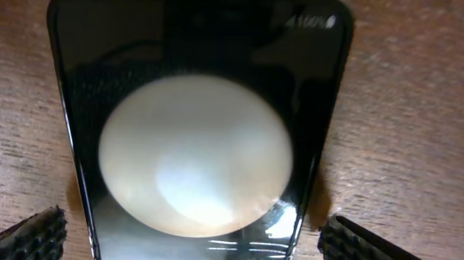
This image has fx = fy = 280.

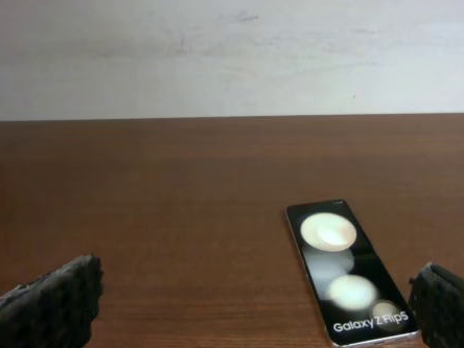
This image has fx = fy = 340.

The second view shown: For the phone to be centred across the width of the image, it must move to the left.
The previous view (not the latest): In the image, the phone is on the left.
